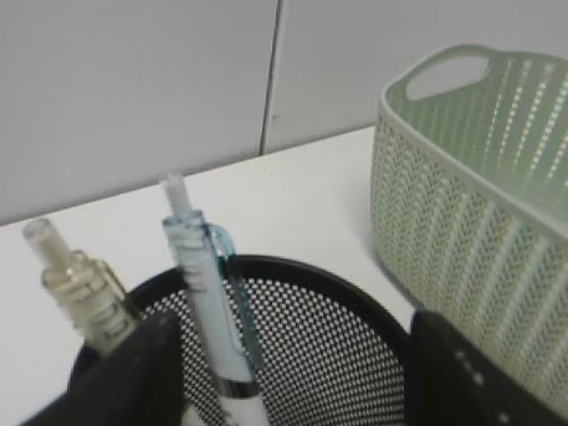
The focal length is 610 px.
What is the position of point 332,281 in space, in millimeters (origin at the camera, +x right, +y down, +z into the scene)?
(13, 19, 168)

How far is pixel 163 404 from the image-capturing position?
10.4 cm

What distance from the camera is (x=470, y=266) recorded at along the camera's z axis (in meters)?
0.250

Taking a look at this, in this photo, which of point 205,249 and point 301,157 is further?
point 301,157

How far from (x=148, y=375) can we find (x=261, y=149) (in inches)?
12.06

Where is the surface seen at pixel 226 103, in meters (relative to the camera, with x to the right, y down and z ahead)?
(-0.033, -0.063, 0.351)

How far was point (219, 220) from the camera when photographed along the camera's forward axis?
332 mm

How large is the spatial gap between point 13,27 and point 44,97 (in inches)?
1.44

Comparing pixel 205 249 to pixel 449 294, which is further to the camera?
pixel 449 294

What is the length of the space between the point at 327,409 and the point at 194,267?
67mm

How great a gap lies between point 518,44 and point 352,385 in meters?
0.402

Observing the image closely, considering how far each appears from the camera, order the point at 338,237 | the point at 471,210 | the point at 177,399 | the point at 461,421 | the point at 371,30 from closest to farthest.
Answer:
the point at 461,421 < the point at 177,399 < the point at 471,210 < the point at 338,237 < the point at 371,30

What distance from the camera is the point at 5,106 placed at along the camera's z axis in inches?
10.90

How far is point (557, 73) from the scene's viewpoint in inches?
13.37

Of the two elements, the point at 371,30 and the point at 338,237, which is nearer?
the point at 338,237

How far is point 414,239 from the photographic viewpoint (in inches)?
10.87

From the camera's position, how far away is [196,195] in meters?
0.347

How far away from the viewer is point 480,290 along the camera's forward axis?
0.250 m

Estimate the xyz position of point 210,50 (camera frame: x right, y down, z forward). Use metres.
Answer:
(-0.039, -0.086, 0.322)

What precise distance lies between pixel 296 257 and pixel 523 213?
0.425 ft

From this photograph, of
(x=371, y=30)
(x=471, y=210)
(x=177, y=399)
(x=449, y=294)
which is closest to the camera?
(x=177, y=399)

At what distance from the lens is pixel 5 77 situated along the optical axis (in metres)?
0.269

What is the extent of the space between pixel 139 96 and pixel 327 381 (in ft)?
0.629
